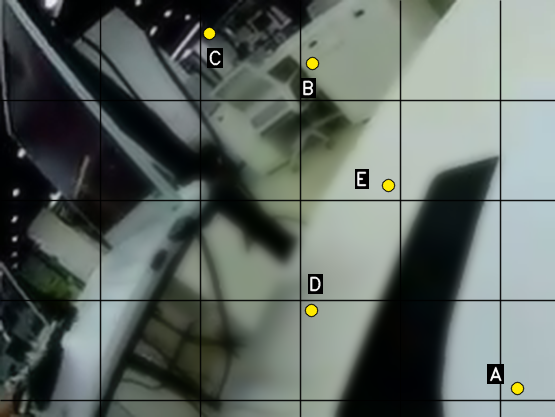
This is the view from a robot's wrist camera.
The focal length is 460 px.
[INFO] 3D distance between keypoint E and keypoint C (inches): 223
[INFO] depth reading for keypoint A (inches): 6
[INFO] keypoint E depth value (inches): 16
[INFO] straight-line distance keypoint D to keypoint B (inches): 98
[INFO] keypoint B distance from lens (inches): 105
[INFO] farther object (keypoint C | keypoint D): keypoint C
